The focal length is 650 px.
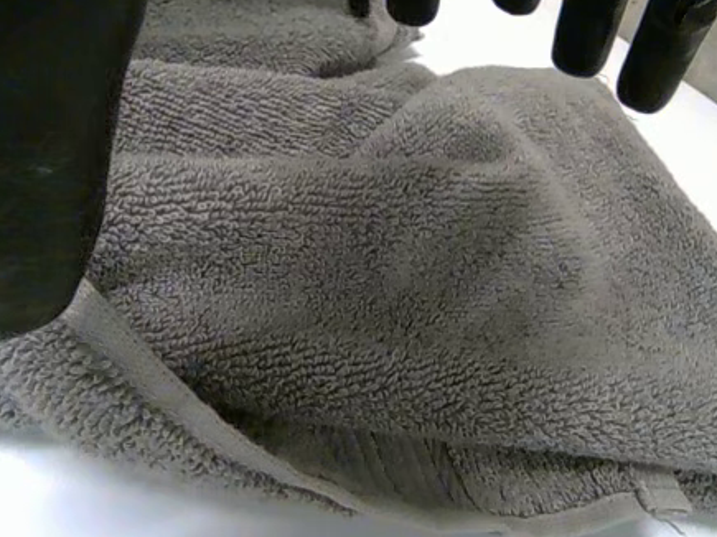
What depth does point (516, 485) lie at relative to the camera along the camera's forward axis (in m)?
0.290

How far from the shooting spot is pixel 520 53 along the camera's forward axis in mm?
587

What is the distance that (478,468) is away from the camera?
0.291 metres

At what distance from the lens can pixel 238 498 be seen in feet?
0.961

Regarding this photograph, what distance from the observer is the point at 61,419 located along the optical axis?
26.9 centimetres

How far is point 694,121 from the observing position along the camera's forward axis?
60.5cm

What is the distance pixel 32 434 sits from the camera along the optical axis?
0.294 m

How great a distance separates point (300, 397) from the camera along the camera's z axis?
278 millimetres

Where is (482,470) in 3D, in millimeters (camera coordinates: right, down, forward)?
(55, 90, 291)

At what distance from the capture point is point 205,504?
28.7cm
